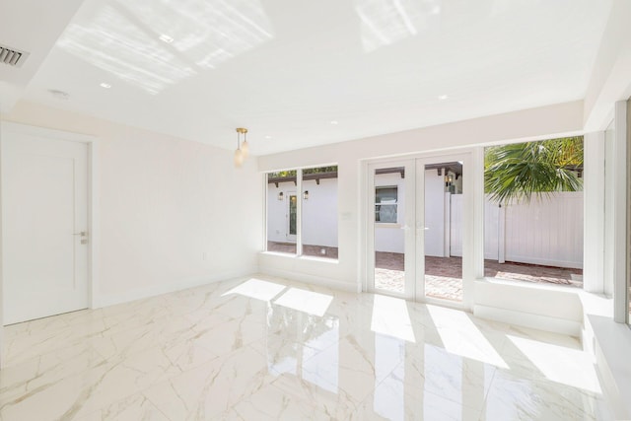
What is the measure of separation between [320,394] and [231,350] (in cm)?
108

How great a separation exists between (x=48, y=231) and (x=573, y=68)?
5740 millimetres

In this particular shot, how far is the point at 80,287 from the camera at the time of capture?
381 cm

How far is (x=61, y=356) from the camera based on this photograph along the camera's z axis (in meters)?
2.64

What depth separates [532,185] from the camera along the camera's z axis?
364cm

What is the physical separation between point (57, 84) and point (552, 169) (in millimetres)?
5480

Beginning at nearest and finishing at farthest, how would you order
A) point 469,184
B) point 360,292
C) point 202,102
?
point 202,102
point 469,184
point 360,292

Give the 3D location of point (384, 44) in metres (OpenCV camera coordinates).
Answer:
(0.50, -1.21, 2.11)

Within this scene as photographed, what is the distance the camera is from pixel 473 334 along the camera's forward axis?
10.4ft

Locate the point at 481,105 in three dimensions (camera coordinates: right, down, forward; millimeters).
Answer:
(1871, -1177, 3266)

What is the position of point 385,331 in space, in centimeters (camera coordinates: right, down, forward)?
(78, 135, 324)

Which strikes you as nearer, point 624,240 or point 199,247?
point 624,240

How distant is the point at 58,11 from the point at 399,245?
4316 mm

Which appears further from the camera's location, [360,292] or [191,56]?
[360,292]

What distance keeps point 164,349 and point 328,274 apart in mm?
2864

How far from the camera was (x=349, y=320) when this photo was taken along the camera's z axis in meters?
3.55

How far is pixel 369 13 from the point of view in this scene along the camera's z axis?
180 centimetres

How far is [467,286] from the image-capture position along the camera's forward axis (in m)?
3.87

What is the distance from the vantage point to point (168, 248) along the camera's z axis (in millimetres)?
4664

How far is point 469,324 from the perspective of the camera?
135 inches

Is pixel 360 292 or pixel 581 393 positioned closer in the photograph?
pixel 581 393

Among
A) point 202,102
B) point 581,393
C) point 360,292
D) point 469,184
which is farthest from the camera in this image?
point 360,292

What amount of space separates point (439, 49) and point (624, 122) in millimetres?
1526
